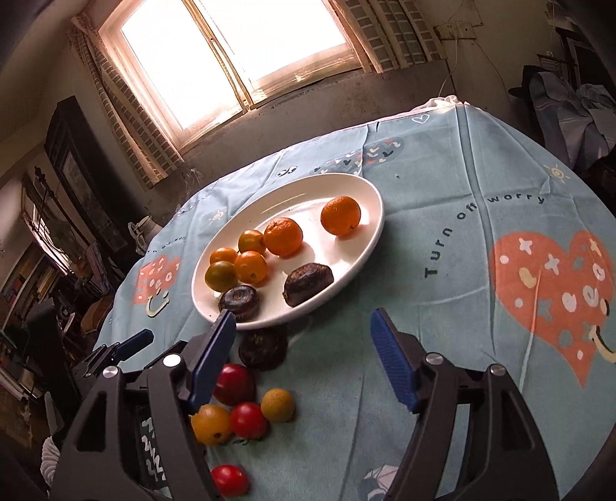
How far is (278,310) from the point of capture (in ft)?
0.736

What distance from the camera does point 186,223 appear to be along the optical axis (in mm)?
556

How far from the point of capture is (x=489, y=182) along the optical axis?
7.83 inches

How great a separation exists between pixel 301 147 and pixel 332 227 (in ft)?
1.293

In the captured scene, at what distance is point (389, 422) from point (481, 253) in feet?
0.489

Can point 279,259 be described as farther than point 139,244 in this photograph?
No

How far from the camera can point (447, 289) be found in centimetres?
16.1

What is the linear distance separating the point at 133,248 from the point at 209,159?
874 mm

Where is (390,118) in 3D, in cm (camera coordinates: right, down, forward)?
(20.3, -31.4, 46.9)

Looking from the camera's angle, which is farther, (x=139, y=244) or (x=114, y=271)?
(x=114, y=271)

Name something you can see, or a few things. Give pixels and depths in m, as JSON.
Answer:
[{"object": "dark fruits", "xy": [239, 302], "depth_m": 0.222}]

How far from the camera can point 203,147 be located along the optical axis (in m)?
1.073

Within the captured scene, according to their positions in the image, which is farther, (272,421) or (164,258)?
(164,258)

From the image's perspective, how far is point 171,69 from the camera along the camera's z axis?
32.69 inches

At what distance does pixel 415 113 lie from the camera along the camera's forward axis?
1.472 feet

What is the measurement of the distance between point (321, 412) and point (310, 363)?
0.043 meters

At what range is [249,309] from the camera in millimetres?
221

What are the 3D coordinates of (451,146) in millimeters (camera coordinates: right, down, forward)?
(214, -155, 273)
